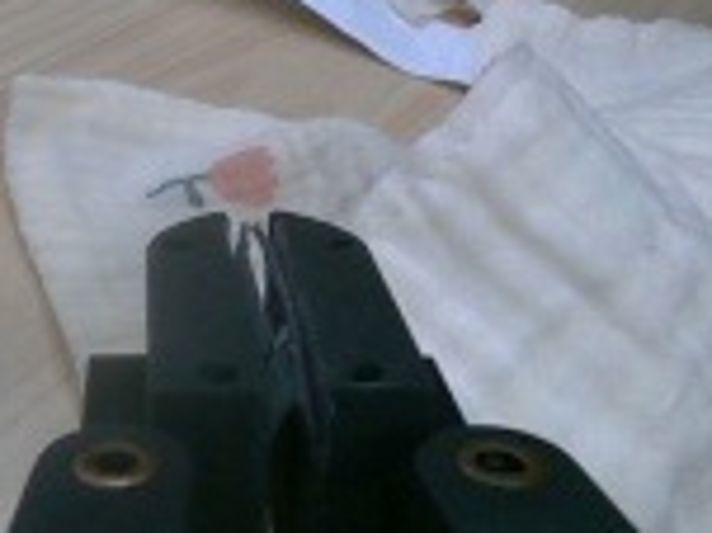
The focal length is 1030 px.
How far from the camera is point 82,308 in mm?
206

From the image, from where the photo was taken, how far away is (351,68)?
0.930 feet

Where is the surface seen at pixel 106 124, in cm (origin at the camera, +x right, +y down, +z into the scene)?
(-6.0, -3.4, 24.1)

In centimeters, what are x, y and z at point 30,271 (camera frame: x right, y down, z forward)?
(-6.9, 0.1, 20.8)

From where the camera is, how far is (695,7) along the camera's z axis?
0.36 m

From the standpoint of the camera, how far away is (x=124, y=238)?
221 mm

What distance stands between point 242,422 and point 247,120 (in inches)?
7.28

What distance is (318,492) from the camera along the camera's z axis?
0.260ft

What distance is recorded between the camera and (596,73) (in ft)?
0.99

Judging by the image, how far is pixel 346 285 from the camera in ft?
0.31

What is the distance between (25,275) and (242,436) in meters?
0.14

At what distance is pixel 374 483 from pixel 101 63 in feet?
0.66

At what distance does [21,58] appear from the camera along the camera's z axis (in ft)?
0.81

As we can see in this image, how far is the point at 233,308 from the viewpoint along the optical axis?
90 millimetres

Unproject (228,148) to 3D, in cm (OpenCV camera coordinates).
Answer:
(-3.1, -2.8, 24.6)
